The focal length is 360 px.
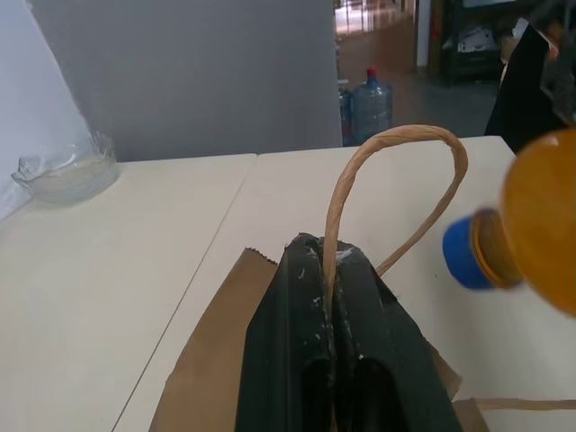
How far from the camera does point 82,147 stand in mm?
672

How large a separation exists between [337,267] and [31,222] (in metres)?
0.624

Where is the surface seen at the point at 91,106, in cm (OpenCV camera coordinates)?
(-39.3, -22.3, 70.4)

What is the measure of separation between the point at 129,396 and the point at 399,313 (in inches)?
11.25

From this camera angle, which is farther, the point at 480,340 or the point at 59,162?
the point at 59,162

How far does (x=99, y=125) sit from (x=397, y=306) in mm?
803

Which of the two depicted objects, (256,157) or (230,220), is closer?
(230,220)

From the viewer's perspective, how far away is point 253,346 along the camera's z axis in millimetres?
62

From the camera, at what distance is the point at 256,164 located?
59.1 cm

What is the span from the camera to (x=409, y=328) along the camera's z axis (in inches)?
2.48

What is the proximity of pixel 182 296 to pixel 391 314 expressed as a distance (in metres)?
0.330

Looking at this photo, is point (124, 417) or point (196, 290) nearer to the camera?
point (124, 417)

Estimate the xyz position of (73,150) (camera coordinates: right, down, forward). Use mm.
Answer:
(-404, -127, 663)

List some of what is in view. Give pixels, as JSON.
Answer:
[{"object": "handle", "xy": [409, 134]}]

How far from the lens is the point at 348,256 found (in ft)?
0.254

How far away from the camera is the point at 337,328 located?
0.211ft

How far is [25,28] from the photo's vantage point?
598 millimetres

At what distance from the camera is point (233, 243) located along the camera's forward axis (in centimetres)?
42.3
